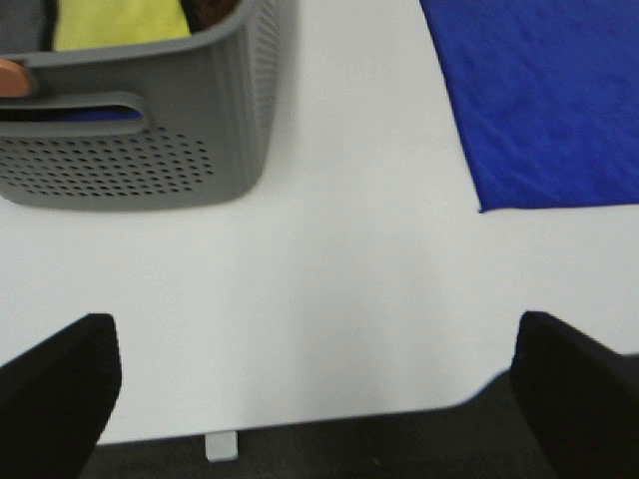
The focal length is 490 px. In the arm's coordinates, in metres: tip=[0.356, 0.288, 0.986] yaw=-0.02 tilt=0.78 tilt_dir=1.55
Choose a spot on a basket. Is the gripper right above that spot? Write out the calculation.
Basket: pixel (151, 150)
Spot straight below the gripper: (306, 405)
Error right in the picture ≈ -0.111 m
Error up in the picture ≈ 0.162 m
Picture right, in the arm's axes = (cos(yaw), sin(yaw)) = (cos(-0.02), sin(-0.02)) = (1.000, -0.020)
Picture up, in the arm's axes = (-sin(yaw), cos(yaw)) = (0.020, 1.000)
Move = error right × picture right + error up × picture up = -0.111 × (1.000, -0.020) + 0.162 × (0.020, 1.000) = (-0.108, 0.164) m
Goal = tip + move = (0.356, 0.288) + (-0.108, 0.164) = (0.248, 0.452) m
Distance to move = √((-0.108)² + 0.164²) = 0.196 m
Lined up (within 0.02 m)? 0.196 ≥ 0.02, so no
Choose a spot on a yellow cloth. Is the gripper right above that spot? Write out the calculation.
Yellow cloth: pixel (121, 22)
Spot straight below the gripper: (306, 405)
Error right in the picture ≈ -0.157 m
Error up in the picture ≈ 0.290 m
Picture right, in the arm's axes = (cos(yaw), sin(yaw)) = (cos(-0.02), sin(-0.02)) = (1.000, -0.020)
Picture up, in the arm's axes = (-sin(yaw), cos(yaw)) = (0.020, 1.000)
Move = error right × picture right + error up × picture up = -0.157 × (1.000, -0.020) + 0.290 × (0.020, 1.000) = (-0.151, 0.293) m
Goal = tip + move = (0.356, 0.288) + (-0.151, 0.293) = (0.205, 0.581) m
Distance to move = √((-0.151)² + 0.293²) = 0.330 m
Lined up (within 0.02 m)? 0.330 ≥ 0.02, so no
